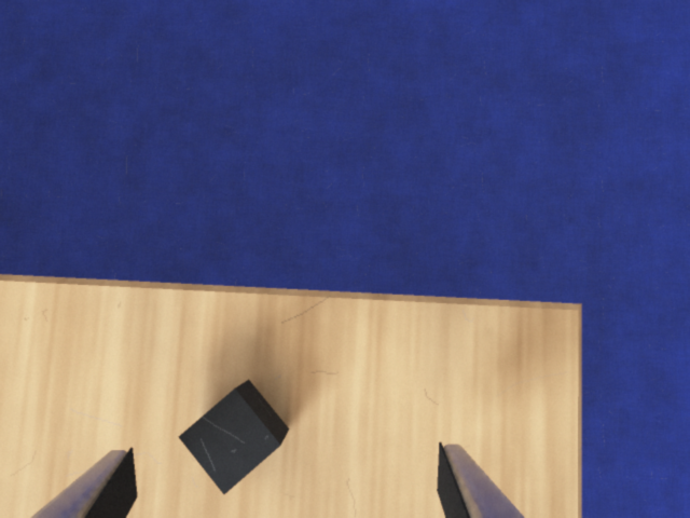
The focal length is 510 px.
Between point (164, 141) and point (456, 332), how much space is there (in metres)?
0.775

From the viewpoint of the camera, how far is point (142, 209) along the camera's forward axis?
0.809 meters

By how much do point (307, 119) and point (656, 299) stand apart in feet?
2.021

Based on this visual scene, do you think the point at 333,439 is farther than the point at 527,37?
No

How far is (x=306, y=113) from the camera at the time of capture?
82.5 centimetres

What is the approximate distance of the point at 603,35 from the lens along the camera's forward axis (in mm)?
836

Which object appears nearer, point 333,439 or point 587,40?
point 333,439

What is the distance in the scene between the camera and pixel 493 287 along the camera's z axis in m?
0.792

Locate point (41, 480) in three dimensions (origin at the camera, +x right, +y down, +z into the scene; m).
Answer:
(-0.087, 0.064, 0.146)

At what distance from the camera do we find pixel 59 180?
81.5 cm

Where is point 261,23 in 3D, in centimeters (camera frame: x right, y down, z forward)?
(-13.9, -39.1, 84.2)

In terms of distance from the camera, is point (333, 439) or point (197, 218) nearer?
point (333, 439)

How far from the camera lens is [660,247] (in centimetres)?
79.7

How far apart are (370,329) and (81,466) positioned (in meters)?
0.092

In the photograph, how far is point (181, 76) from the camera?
32.80 inches

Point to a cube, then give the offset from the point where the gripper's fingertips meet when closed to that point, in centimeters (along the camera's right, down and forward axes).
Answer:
(235,436), offset (-1.4, -0.6, 0.5)

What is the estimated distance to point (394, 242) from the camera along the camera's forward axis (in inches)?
31.53

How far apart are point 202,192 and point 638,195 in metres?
0.694
